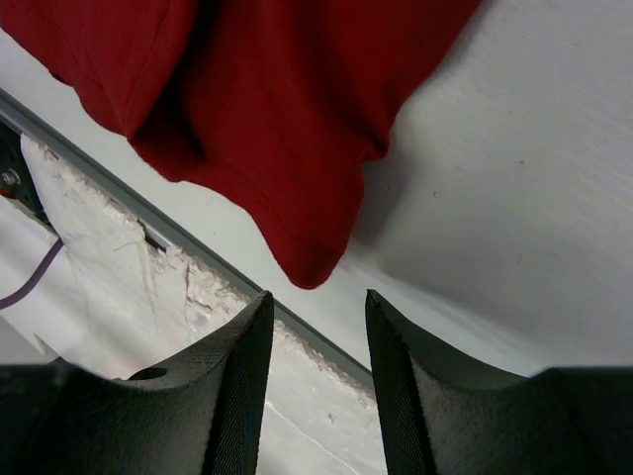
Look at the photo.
What's the z-distance of the point at <238, 237> from the camera (millimeters)? Answer in JSON. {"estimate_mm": 203}
quick check: the point at <370, 152> or the point at <474, 369> closer to cam? Answer in JSON. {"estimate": "point at <474, 369>"}
Tell me how far into the scene the point at <127, 229> sits, measured from the camera. Measure in millimeters. Answer in JSON. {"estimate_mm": 250}
Guess how far the point at <442, 213> is from the lens. Measure in millimeters. Answer in JSON. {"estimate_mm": 131}
